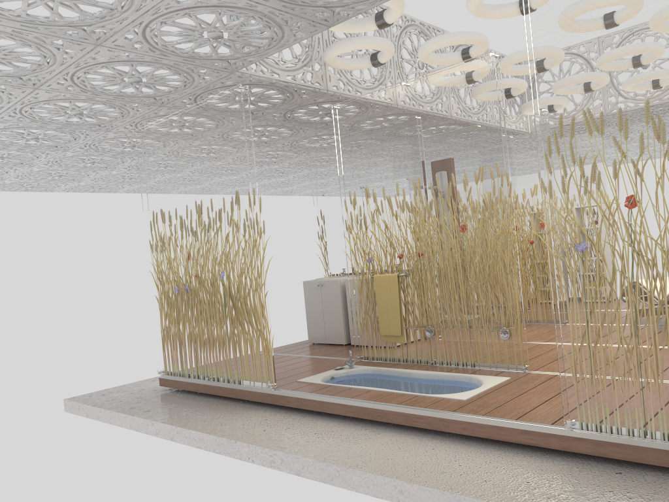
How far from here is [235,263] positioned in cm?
511

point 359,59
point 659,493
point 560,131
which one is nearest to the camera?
point 659,493

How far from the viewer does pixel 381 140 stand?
5504 mm

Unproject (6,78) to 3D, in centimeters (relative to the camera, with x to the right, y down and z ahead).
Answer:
(-270, -142, 477)

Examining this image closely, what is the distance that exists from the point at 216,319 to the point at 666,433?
3706 millimetres

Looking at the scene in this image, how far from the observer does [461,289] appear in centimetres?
501

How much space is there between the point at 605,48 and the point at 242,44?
2688mm

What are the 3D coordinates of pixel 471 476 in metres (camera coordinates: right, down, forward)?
(0.73, 1.21, 3.10)

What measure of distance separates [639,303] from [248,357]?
321 cm

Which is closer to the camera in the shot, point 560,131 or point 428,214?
point 560,131

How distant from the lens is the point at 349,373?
17.8 ft

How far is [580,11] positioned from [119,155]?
22.4ft

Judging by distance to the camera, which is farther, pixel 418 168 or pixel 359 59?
pixel 359 59

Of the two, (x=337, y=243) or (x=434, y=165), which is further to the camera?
(x=337, y=243)

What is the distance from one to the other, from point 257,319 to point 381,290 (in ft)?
4.11

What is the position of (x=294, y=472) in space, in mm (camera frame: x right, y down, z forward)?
(-258, 1421, 3722)

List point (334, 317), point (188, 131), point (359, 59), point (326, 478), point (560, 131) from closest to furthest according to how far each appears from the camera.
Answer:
point (560, 131), point (326, 478), point (188, 131), point (359, 59), point (334, 317)

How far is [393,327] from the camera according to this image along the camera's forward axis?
543 centimetres

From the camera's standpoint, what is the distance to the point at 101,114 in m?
6.08

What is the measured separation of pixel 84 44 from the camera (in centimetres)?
424

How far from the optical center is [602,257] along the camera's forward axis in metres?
3.01

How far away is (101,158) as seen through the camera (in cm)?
835

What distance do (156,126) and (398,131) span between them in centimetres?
244
